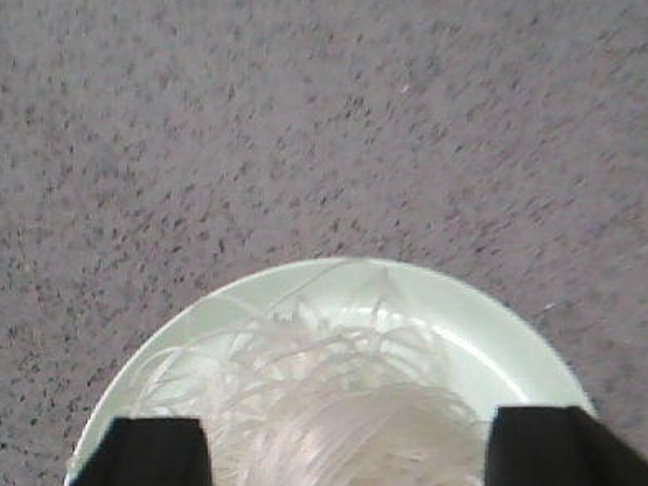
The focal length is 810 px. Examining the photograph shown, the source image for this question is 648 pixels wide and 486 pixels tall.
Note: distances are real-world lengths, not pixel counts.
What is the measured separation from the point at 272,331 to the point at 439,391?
2.72 inches

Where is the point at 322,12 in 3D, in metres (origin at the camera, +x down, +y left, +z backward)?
(-0.120, 0.001, -0.425)

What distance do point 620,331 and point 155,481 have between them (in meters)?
0.257

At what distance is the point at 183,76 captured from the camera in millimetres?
405

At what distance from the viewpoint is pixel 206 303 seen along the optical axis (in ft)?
1.025

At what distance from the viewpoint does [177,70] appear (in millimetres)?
408

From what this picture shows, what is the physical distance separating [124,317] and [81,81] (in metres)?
0.140

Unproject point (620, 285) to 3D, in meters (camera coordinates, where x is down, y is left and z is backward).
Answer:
(0.017, -0.118, -0.323)

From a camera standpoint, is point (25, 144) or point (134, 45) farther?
point (134, 45)

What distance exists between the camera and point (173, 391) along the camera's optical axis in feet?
1.008

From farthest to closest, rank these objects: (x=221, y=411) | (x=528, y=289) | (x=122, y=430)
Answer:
(x=528, y=289) → (x=221, y=411) → (x=122, y=430)

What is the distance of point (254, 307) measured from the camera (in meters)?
0.318

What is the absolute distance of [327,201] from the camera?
35.7 centimetres

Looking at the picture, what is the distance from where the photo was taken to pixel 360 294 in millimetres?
317

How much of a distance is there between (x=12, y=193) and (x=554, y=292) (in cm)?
24.1

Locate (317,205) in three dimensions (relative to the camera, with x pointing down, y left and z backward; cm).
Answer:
(-1.7, 0.3, -35.6)

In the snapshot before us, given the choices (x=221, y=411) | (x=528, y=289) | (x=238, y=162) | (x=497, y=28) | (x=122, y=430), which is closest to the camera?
(x=122, y=430)

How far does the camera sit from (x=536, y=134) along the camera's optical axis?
0.370m

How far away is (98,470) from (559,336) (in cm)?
24.7

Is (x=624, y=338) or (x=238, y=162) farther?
(x=238, y=162)

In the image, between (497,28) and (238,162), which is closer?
(238,162)

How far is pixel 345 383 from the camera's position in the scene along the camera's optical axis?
30.6 cm

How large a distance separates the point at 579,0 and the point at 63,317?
29.5 cm
